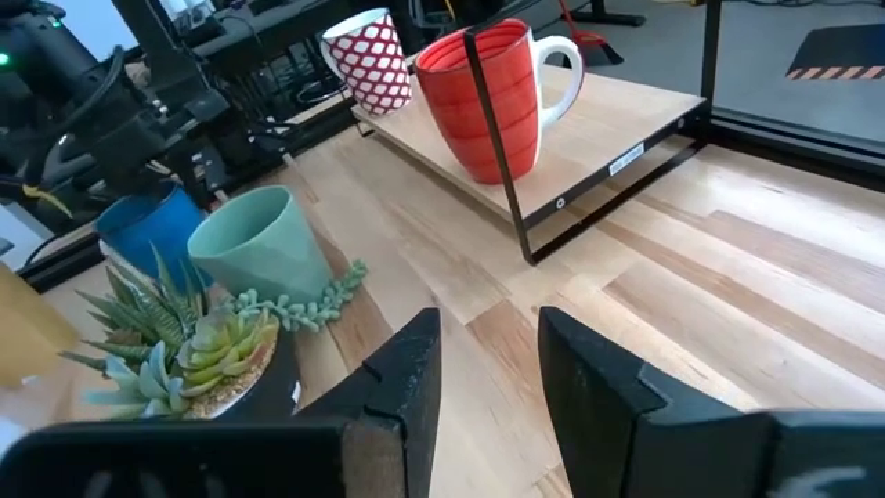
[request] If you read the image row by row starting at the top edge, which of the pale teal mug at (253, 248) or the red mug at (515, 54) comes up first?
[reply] the red mug
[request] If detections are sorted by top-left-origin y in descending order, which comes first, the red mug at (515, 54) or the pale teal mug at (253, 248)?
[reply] the pale teal mug
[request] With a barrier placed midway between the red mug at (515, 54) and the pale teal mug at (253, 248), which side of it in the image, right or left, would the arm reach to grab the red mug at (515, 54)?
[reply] right
